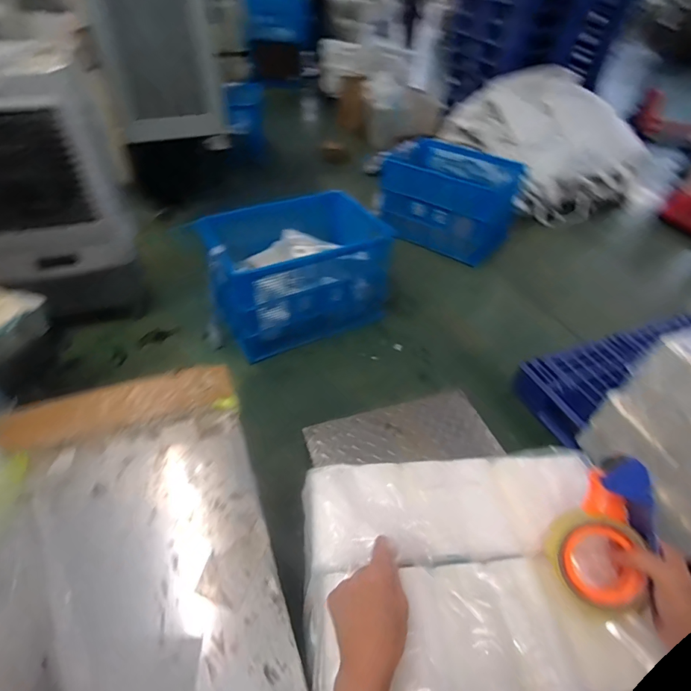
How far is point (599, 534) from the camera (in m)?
0.403
